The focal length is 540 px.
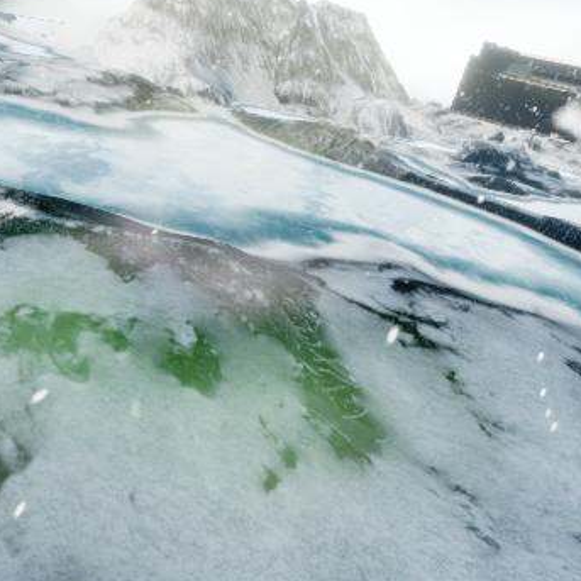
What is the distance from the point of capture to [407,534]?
13.4ft

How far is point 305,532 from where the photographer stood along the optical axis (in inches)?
147

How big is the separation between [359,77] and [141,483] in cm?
2838

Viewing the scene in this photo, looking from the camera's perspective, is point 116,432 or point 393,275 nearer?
point 116,432

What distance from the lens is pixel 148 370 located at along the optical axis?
4.20 meters

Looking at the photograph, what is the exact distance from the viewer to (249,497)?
12.3ft

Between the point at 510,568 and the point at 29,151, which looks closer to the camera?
the point at 510,568

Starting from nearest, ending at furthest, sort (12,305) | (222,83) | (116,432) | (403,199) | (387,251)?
(116,432), (12,305), (387,251), (403,199), (222,83)

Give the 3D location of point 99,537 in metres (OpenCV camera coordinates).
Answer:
(-1.05, 1.30, 3.07)

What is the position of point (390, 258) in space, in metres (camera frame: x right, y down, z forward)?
(1.65, -0.62, 9.71)

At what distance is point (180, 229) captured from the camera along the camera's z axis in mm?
8618

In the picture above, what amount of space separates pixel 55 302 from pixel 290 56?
25.0 m

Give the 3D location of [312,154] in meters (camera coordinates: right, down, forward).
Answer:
(0.64, -4.11, 16.13)

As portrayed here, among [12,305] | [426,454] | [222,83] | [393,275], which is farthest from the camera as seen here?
[222,83]

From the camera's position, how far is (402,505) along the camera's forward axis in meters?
4.30

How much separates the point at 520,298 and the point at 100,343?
771 centimetres

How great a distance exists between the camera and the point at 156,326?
15.0 ft

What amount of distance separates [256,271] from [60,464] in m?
3.17

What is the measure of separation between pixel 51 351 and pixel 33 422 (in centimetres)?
65

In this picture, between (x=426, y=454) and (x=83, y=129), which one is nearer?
(x=426, y=454)

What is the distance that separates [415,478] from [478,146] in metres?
19.7

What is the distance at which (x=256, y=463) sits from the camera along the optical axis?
398 cm

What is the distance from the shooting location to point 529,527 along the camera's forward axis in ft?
15.2
